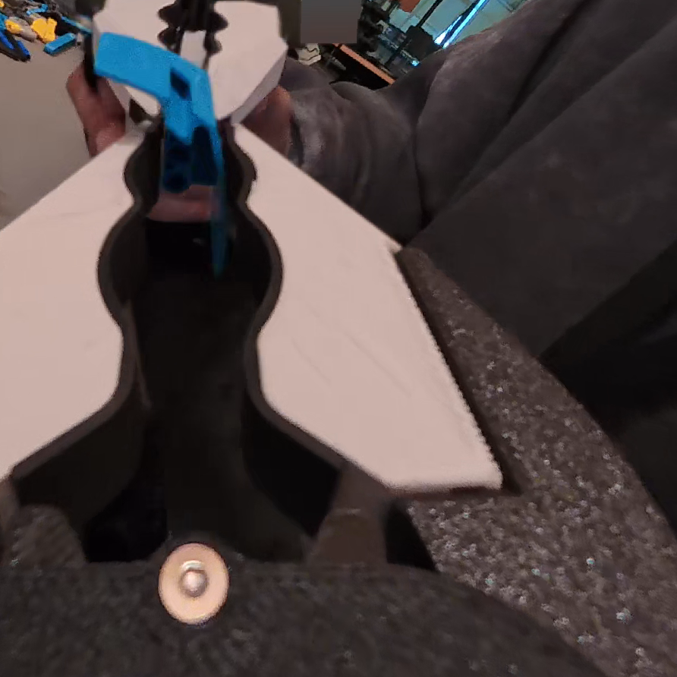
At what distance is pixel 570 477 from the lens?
7.6 cm

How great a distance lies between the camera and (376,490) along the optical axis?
0.071 metres

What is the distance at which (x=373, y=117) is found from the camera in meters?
0.405

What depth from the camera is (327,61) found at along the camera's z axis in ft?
12.604

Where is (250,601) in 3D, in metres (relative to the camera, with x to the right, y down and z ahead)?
(-0.008, 0.020, 0.057)

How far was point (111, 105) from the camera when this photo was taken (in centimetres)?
24.1

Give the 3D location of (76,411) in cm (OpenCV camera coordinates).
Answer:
(-3.0, 0.8, 6.9)

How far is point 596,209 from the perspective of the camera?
306 mm

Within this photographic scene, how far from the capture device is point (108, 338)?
77mm

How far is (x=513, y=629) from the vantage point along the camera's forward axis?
0.198 ft

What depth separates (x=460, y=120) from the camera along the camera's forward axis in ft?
1.289

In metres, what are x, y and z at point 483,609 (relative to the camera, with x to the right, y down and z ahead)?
(0.010, 0.020, 0.061)
